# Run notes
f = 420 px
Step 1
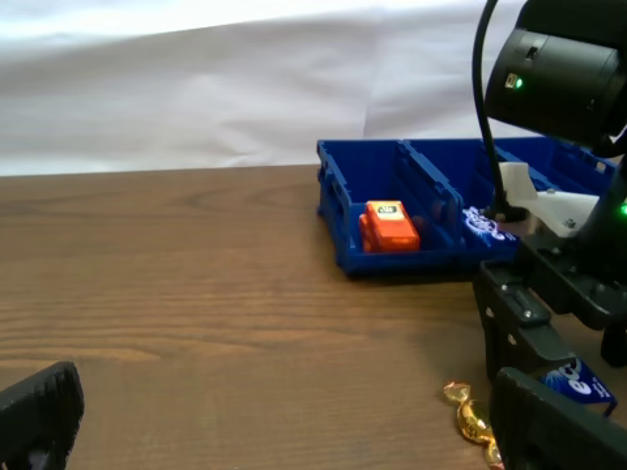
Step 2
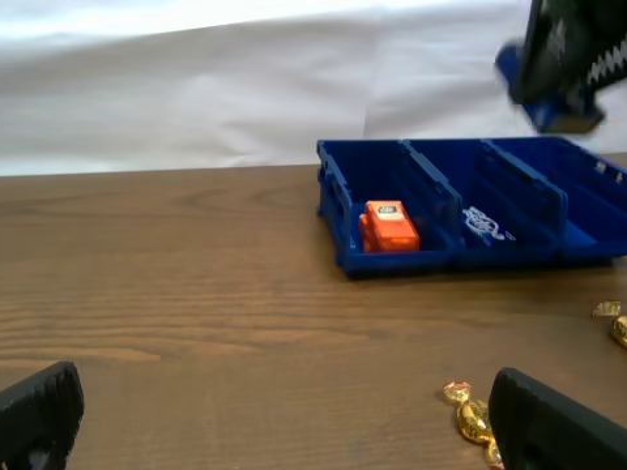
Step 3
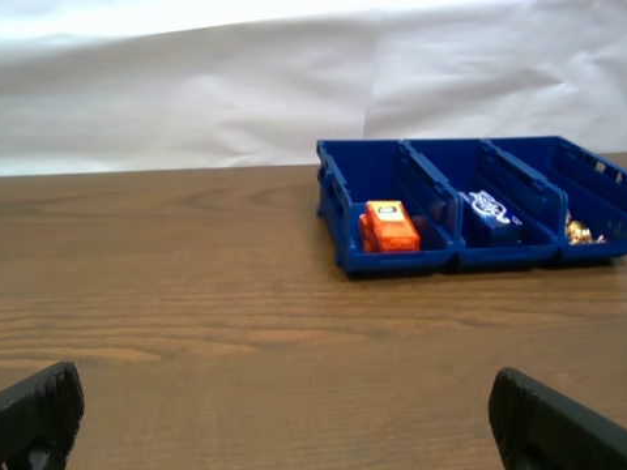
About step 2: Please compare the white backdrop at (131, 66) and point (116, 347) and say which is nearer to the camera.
point (116, 347)

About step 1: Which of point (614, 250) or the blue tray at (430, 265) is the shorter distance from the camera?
point (614, 250)

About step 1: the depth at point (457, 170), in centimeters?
52.6

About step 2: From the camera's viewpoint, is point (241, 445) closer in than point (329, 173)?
yes

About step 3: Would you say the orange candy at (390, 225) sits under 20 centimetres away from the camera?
no

